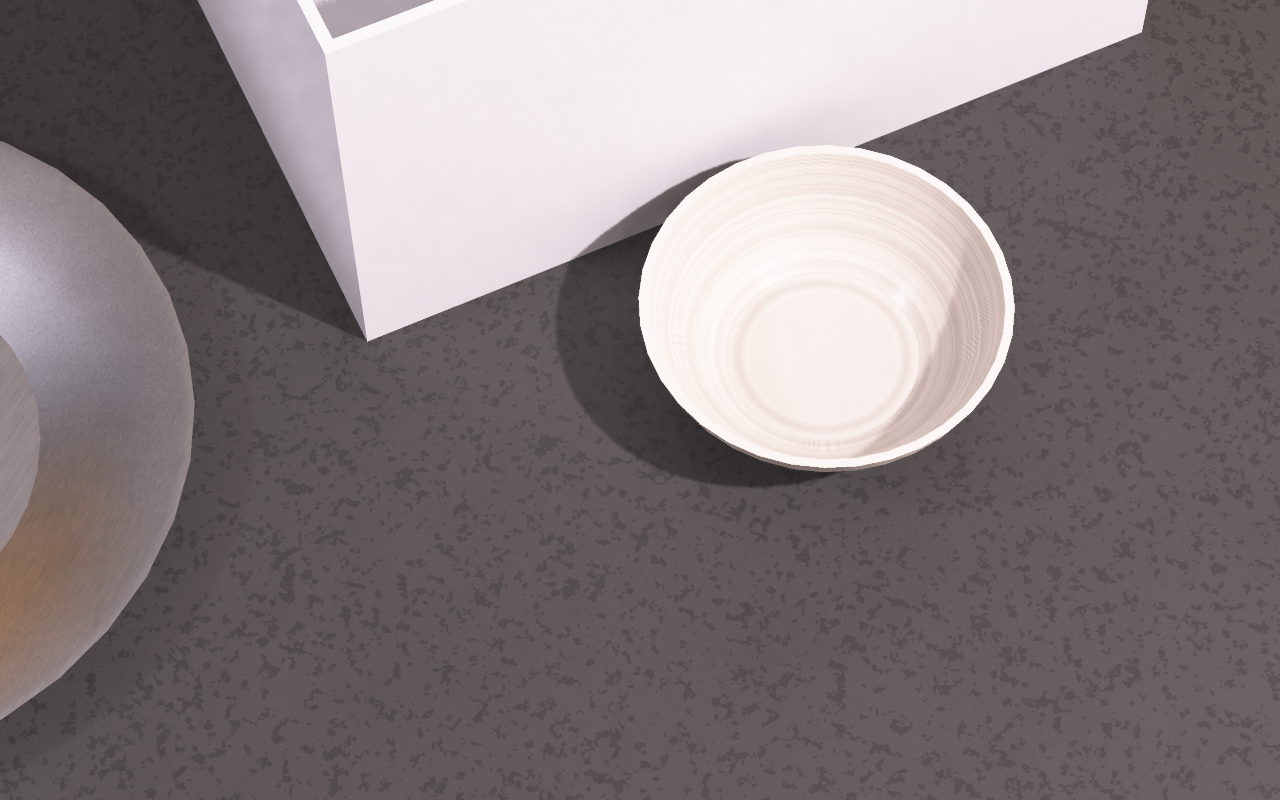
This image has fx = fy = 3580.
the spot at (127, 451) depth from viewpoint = 1.2m
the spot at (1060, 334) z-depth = 1.2m
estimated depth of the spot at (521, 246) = 1.2m
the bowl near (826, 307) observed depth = 1.2m
